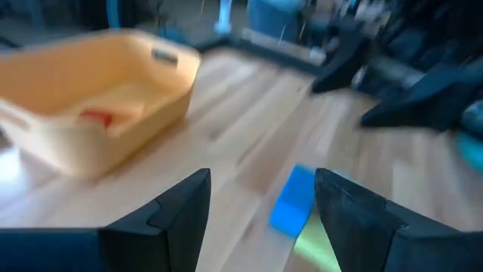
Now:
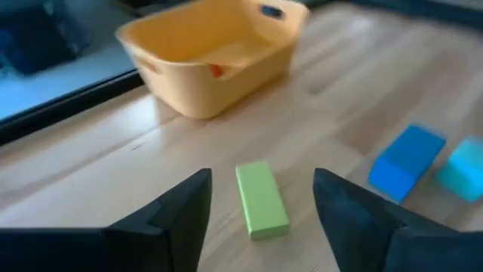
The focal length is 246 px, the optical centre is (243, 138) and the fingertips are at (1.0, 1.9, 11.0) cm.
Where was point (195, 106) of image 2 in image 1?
[83, 166]
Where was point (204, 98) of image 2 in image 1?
[94, 158]
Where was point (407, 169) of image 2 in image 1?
[299, 207]
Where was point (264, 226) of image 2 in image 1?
out of view
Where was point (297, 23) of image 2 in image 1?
[194, 73]
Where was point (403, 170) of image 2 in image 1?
[296, 208]
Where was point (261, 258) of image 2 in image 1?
out of view
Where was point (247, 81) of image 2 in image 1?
[145, 132]
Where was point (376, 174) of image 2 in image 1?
[275, 216]
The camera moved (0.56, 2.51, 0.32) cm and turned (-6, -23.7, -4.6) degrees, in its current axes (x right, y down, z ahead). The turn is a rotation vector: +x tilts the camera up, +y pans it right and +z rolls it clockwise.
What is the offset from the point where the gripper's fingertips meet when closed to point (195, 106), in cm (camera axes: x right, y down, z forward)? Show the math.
Same point in image 1: (83, 166)
Lens distortion: small
Without the rotation = (83, 166) rotated by (6, 23.7, 4.6) degrees = (202, 130)
Shift in y = 130 − 106 = 24 px
Pixels from centre = 130 − 138 = -8 px
Depth = (focal length × move down − pixels from centre × move ahead) / shift = (246 × 2.51 − (-8) × 0.32) / 24 = (617.46 − (-2.56)) / 24 = 620.02 / 24 = 25.8 cm
Right of the camera = (x − centre x) × depth / focal length = (195 − 243) × 25.8 / 246 = -5.0 cm
Down from the camera = (y − centre y) × depth / focal length = (106 − 138) × 25.8 / 246 = -3.4 cm
Offset = (right, down, depth) − fingertips = (-5.0, -3.4, 25.8) − (1.0, 1.9, 11.0) = (-6.0, -5.3, 14.8) cm
Would closing now pinch that exact spot? no
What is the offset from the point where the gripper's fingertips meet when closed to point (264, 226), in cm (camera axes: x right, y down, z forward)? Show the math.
Same point in image 1: out of view, so can't triangulate
Estimated depth ≈ 17.4 cm
Right of the camera = (x − centre x) × depth / focal length = (264 − 243) × 17.4 / 246 = 1.5 cm
Down from the camera = (y − centre y) × depth / focal length = (226 − 138) × 17.4 / 246 = 6.2 cm
Offset = (right, down, depth) − fingertips = (1.5, 6.2, 17.4) − (1.0, 1.9, 11.0) = (0.5, 4.3, 6.4) cm
Would closing now pinch that exact spot? no
